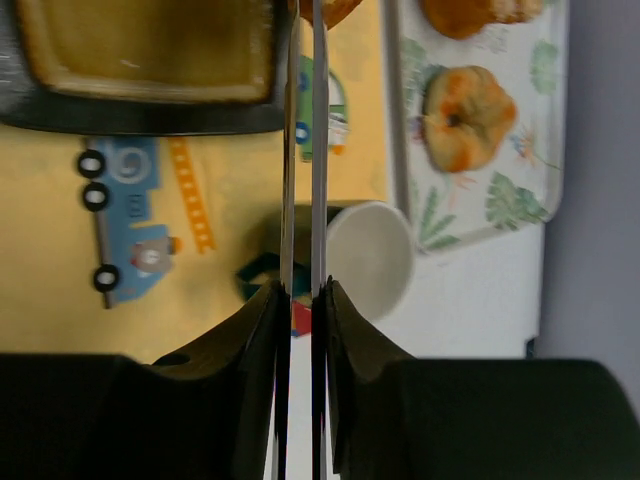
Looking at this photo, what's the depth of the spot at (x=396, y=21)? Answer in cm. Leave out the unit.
37.4
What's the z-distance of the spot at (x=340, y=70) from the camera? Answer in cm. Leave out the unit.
35.1
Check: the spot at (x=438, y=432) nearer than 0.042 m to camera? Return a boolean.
true
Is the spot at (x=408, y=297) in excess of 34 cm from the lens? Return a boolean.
true
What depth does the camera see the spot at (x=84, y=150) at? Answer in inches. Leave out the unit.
9.9
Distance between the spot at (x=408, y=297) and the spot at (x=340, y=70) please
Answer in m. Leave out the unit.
0.247
